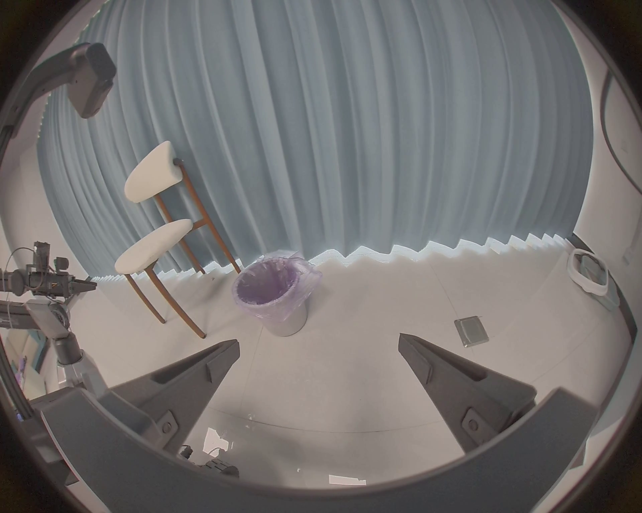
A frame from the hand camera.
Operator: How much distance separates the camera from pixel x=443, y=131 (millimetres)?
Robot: 522 mm
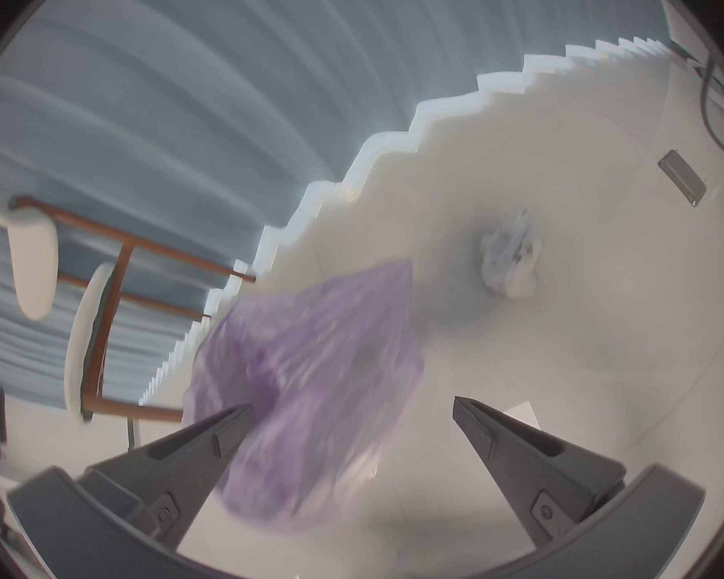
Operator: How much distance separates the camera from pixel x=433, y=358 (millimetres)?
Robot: 343 mm
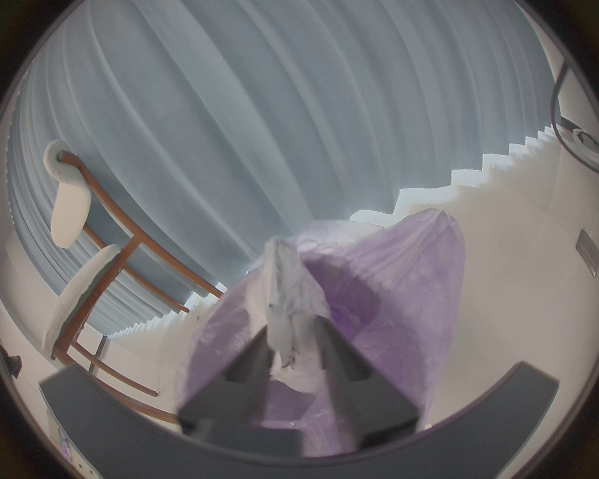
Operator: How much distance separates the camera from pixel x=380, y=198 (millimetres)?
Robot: 437 mm
